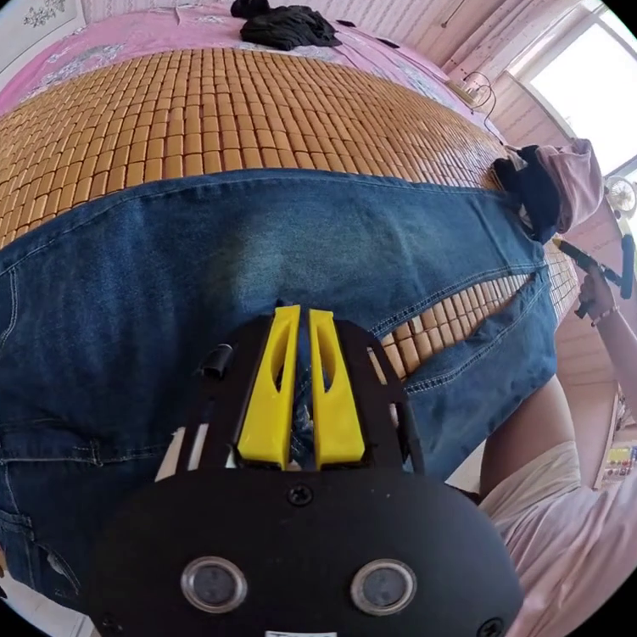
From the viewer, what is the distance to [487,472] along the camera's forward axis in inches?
14.74

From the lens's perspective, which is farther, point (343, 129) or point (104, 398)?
point (343, 129)

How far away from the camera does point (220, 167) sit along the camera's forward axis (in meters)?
0.25

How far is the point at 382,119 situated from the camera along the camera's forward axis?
431mm

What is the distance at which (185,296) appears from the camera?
0.640 feet

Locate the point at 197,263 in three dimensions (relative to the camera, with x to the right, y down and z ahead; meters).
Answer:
(-0.114, -0.051, 0.204)

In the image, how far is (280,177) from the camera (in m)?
0.26

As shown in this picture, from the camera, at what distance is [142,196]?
0.19 m

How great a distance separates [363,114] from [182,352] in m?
0.57

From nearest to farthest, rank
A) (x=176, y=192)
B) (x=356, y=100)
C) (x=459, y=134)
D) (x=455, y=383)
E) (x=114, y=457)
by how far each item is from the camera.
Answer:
1. (x=114, y=457)
2. (x=176, y=192)
3. (x=455, y=383)
4. (x=356, y=100)
5. (x=459, y=134)

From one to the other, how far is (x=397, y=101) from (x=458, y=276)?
0.58 metres

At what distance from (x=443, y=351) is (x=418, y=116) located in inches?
26.55

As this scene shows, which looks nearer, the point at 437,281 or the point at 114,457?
the point at 114,457

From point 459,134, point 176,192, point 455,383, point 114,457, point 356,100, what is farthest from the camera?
point 459,134

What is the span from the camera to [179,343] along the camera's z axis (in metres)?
0.19

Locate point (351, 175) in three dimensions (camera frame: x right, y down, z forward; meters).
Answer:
(0.052, -0.215, 0.321)

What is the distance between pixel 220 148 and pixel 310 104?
0.781 feet

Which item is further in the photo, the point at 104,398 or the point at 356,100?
the point at 356,100

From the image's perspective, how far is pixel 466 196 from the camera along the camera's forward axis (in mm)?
450

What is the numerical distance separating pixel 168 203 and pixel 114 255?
0.08 meters

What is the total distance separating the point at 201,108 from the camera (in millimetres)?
265

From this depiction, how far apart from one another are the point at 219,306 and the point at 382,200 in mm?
279

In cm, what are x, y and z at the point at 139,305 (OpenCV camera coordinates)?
(-15.9, -1.0, 17.7)
